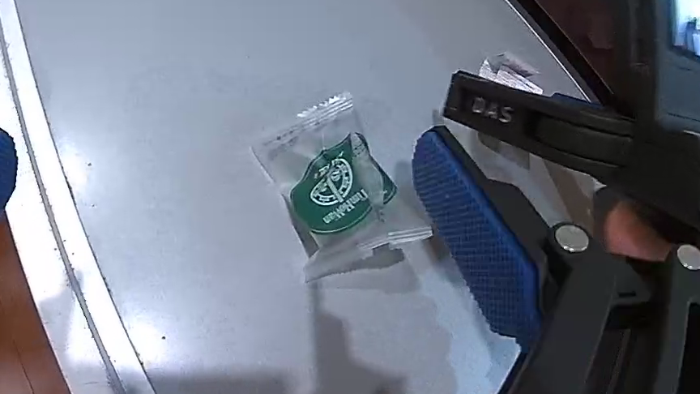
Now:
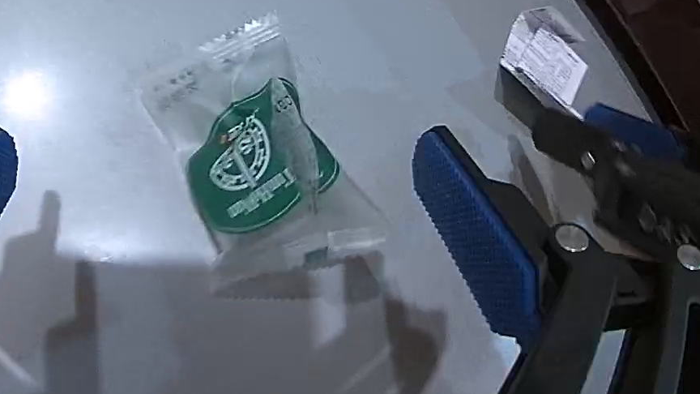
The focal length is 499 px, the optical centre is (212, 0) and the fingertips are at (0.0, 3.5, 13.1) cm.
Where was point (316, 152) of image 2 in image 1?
[382, 179]
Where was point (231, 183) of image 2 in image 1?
[325, 200]
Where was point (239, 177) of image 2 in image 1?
[331, 196]
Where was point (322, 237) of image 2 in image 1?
[384, 236]
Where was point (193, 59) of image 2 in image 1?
[293, 123]
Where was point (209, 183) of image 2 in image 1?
[310, 202]
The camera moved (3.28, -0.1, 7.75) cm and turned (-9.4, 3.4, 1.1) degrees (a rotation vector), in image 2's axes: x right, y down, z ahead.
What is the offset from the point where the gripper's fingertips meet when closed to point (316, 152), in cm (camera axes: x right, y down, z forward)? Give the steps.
Match in image 1: (382, 179)
Lens distortion: too large to triangulate
Depth by eye: about 13.5 cm
Right of the camera: about 2.9 cm
Down from the camera: about 4.3 cm
Offset = (right, down, depth) - fingertips = (2.9, 4.3, 13.5) - (0.0, 3.5, 13.1) = (2.9, 0.8, 0.4) cm
If I closed now, would that point be between the fingertips? maybe
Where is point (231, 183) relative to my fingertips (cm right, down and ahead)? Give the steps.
Match in image 1: (325, 200)
Lens distortion: too large to triangulate
Depth by eye: about 14.0 cm
Right of the camera: about 0.5 cm
Down from the camera: about 5.4 cm
Offset = (right, down, depth) - fingertips = (0.5, 5.4, 14.0) - (0.0, 3.5, 13.1) = (0.5, 1.9, 0.9) cm
If I closed now, would that point be between the fingertips? no
